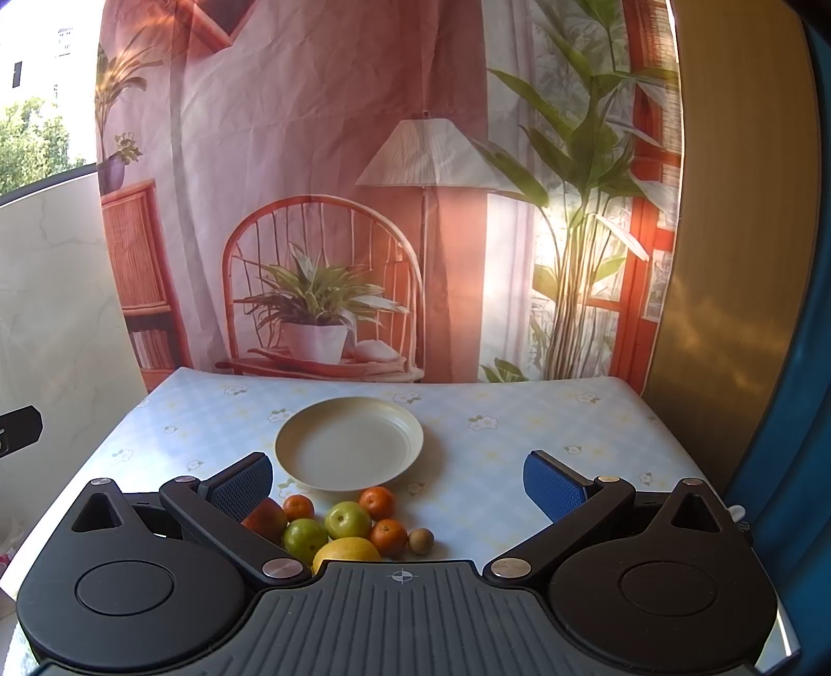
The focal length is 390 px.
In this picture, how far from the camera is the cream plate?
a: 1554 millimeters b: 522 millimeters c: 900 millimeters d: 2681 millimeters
b: 522 millimeters
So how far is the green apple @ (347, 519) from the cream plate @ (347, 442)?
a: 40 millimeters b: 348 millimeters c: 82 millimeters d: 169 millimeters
d: 169 millimeters
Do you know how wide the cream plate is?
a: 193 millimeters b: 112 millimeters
a: 193 millimeters
